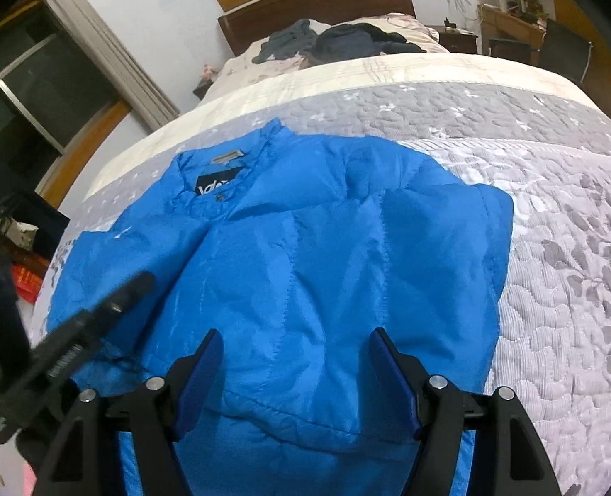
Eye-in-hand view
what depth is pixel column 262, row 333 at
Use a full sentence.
Pixel column 262, row 333 appears at a camera distance of 5.9 inches.
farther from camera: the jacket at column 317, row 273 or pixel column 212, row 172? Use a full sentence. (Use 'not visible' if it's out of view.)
For the jacket at column 317, row 273 versus pixel column 212, row 172, the deeper object is pixel column 212, row 172.
